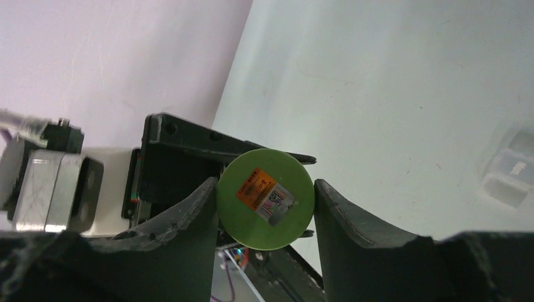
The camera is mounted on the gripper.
<question>I'd like the distance from the camera to the label located at (262,193).</question>
<answer>13 cm.</answer>
<question>Could a parallel gripper set to 4 cm close around the label located at (262,193)? Write 1 for yes and 0 for no.</question>
<answer>1</answer>
